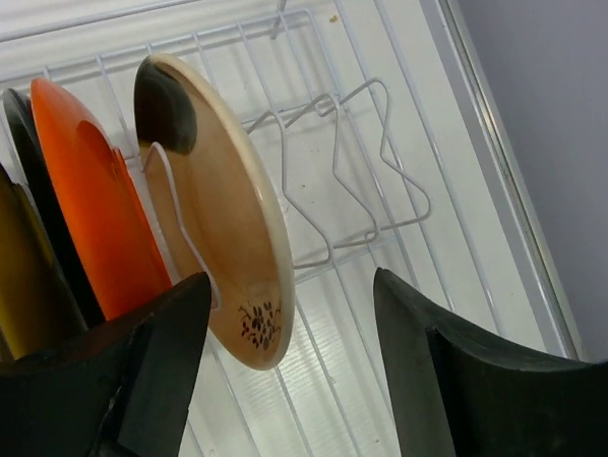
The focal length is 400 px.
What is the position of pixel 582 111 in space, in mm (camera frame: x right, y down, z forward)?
(215, -91, 306)

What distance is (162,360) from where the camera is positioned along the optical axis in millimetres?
101

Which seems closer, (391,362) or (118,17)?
(391,362)

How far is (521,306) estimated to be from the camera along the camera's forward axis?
33.5cm

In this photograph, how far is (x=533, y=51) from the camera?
324 millimetres

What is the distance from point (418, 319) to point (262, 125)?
0.713 ft

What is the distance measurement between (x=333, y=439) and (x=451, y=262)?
0.160 metres

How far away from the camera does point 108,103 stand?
256 mm

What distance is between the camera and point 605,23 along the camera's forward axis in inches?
10.71

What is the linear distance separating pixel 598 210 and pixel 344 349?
23.7 cm

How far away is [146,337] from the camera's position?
92mm

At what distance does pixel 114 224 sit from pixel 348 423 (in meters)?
0.231

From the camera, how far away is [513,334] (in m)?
0.331

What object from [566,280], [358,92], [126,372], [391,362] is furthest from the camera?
[566,280]

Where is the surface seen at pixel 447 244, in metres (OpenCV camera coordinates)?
(0.115, 0.013, 0.319)

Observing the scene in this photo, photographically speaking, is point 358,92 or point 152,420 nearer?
point 152,420

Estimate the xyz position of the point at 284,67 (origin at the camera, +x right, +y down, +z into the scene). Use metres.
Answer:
(-0.014, -0.117, 0.291)

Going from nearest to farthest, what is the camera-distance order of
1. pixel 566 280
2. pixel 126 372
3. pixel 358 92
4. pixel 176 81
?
pixel 126 372, pixel 176 81, pixel 358 92, pixel 566 280

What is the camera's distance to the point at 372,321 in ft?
0.972

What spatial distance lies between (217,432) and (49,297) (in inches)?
7.03

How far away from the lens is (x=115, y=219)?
4.73 inches

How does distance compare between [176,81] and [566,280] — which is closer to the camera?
[176,81]

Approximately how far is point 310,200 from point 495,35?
0.227m
